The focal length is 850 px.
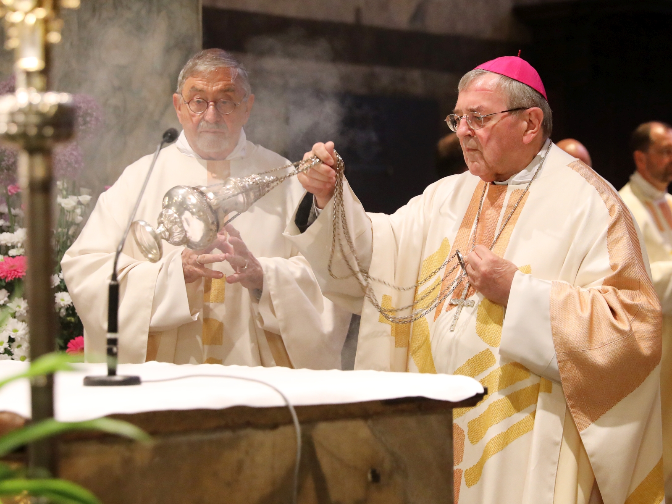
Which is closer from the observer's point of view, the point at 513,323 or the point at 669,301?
the point at 513,323

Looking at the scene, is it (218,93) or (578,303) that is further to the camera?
(218,93)

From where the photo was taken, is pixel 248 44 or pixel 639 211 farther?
pixel 639 211

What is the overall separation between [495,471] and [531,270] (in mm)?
742

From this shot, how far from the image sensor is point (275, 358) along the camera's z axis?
12.1 feet

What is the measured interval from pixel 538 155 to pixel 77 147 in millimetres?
2289

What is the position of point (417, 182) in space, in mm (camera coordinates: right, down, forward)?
(510, -439, 5305)

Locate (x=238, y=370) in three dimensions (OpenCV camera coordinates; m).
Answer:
(-0.26, 0.32, 2.27)

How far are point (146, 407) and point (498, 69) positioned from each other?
232 centimetres

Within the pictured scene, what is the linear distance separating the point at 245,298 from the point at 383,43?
2320mm

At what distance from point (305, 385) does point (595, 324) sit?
137cm

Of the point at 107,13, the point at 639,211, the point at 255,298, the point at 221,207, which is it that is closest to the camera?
the point at 221,207

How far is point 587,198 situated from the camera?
10.4ft

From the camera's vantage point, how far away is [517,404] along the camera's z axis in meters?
3.00

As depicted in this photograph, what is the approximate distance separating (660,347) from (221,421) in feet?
6.06

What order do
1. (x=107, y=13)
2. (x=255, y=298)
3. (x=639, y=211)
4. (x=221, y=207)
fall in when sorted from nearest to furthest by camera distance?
(x=221, y=207) < (x=255, y=298) < (x=107, y=13) < (x=639, y=211)

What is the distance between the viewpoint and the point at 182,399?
1.67 meters

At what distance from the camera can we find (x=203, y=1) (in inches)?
188

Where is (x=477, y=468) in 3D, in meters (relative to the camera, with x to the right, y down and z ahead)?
(0.51, 0.78, 3.04)

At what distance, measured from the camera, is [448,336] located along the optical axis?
319 cm

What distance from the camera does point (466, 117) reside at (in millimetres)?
3322

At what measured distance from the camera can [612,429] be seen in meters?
2.88

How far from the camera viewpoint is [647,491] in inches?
116
